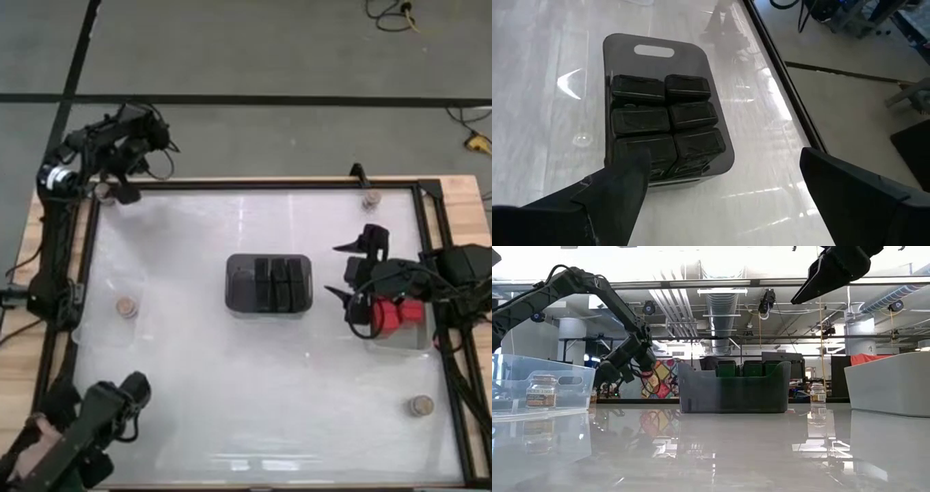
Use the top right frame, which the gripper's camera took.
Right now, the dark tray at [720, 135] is 15.4cm from the gripper tips.
